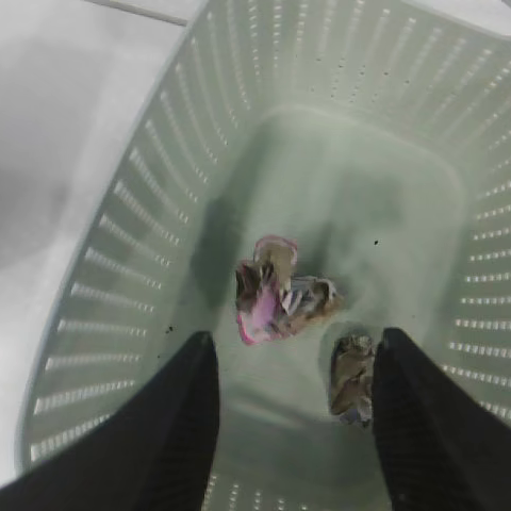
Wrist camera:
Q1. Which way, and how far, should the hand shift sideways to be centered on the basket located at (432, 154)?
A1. I'd say 7.2 centimetres right.

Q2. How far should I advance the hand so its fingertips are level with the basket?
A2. 15.3 centimetres along the approach axis.

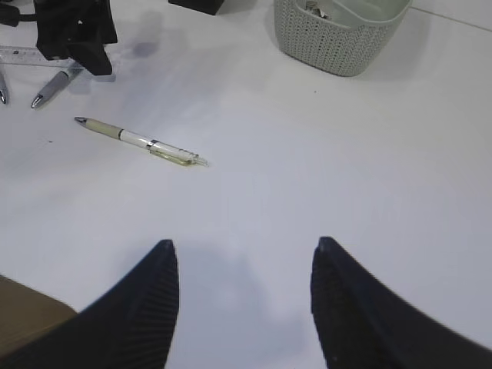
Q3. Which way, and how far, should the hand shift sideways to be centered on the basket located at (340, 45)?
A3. I'd say 11.9 centimetres right.

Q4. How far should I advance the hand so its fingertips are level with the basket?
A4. 35.6 centimetres along the approach axis.

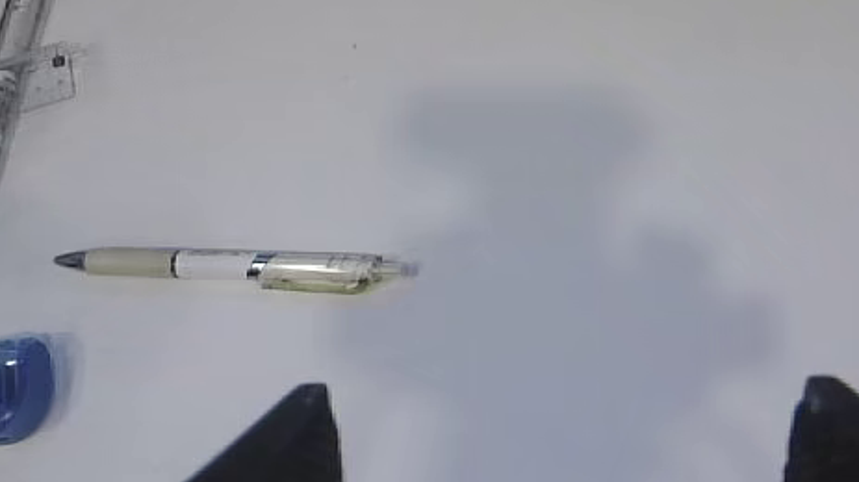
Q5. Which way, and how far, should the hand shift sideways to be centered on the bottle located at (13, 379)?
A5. I'd say 20.9 centimetres left.

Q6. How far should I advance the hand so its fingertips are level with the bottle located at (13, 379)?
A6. 20.6 centimetres along the approach axis.

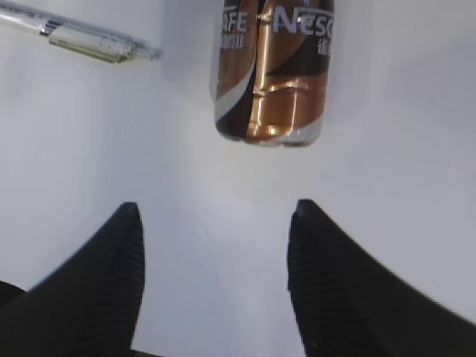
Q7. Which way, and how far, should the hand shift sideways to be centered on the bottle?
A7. I'd say 3.2 centimetres right.

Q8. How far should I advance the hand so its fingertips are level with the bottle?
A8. 11.1 centimetres along the approach axis.

